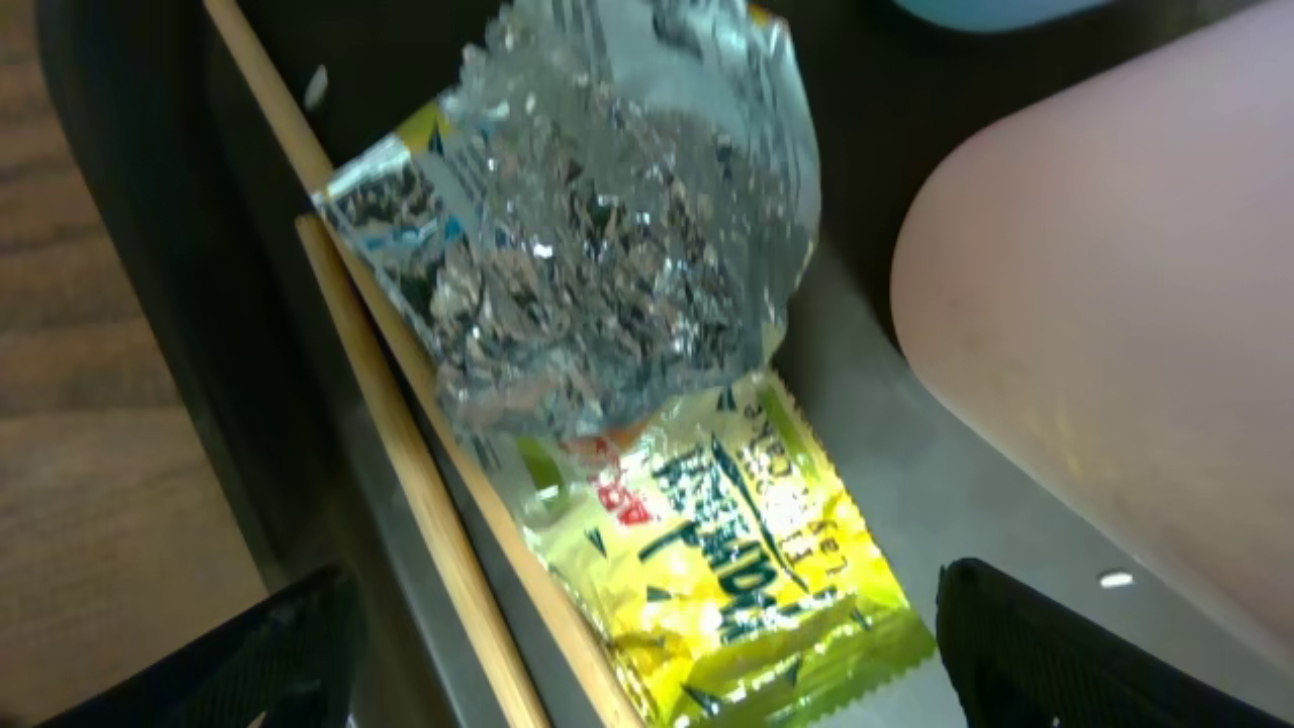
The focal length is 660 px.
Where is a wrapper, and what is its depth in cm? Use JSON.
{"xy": [694, 524], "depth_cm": 11.8}
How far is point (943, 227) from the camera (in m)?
0.10
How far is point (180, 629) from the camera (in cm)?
12.5
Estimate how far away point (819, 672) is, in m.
0.12
